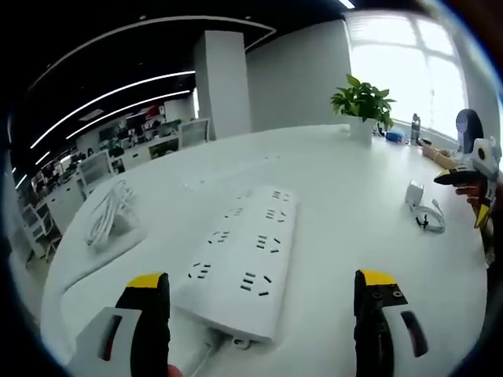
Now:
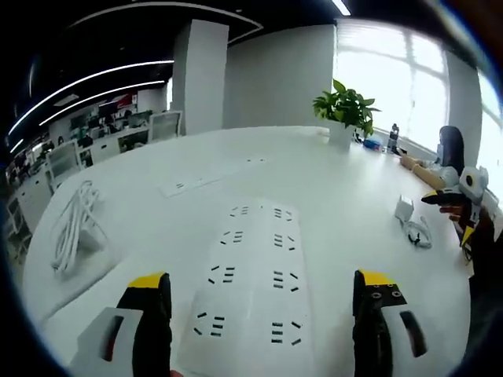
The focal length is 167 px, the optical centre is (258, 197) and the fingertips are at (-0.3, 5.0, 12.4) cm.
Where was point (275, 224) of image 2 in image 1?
[272, 202]
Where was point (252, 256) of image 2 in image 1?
[245, 225]
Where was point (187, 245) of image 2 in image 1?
[200, 224]
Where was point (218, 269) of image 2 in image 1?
[216, 233]
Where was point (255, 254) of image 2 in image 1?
[248, 223]
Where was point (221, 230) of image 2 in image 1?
[227, 209]
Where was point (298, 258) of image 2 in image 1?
[286, 228]
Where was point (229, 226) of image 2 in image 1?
[234, 205]
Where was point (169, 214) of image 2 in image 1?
[190, 202]
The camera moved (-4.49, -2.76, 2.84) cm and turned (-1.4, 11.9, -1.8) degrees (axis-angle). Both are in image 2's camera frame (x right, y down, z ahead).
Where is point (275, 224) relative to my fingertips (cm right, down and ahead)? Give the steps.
Match in image 1: (272, 202)
Lens distortion: small
Without the rotation = (272, 202) rotated by (1.4, -11.9, 1.8) degrees = (237, 198)
Disparity in x = 237 - 275 = -38 px
Pixels from centre = 237 - 258 = -21 px
Depth = (focal length * move right - pixels from centre * move ahead) / disparity = (167 * (-4.49) - (-21) * 2.84) / (-38) = (-749.83 - (-59.64)) / (-38) = -690.19 / (-38) = 18.2 cm
Right of the camera = (x - centre x) * depth / focal length = (275 - 258) * 18.2 / 167 = 1.9 cm
Down from the camera = (y - centre y) * depth / focal length = (224 - 197) * 18.2 / 167 = 2.9 cm
Offset = (right, down, depth) - fingertips = (1.9, 2.9, 18.2) - (-0.3, 5.0, 12.4) = (2.2, -2.1, 5.8) cm
Would the fingertips close on that exact spot? no
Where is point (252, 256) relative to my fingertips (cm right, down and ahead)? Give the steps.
Match in image 1: (245, 225)
Lens distortion: small
Without the rotation = (245, 225) rotated by (1.4, -11.9, 1.8) degrees = (208, 221)
Disparity in x = 208 - 252 = -44 px
Pixels from centre = 208 - 258 = -50 px
Depth = (focal length * move right - pixels from centre * move ahead) / disparity = (167 * (-4.49) - (-50) * 2.84) / (-44) = (-749.83 - (-142)) / (-44) = -607.83 / (-44) = 13.8 cm
Right of the camera = (x - centre x) * depth / focal length = (252 - 258) * 13.8 / 167 = -0.5 cm
Down from the camera = (y - centre y) * depth / focal length = (256 - 197) * 13.8 / 167 = 4.9 cm
Offset = (right, down, depth) - fingertips = (-0.5, 4.9, 13.8) - (-0.3, 5.0, 12.4) = (-0.2, -0.1, 1.4) cm
Would the fingertips close on that exact spot? maybe
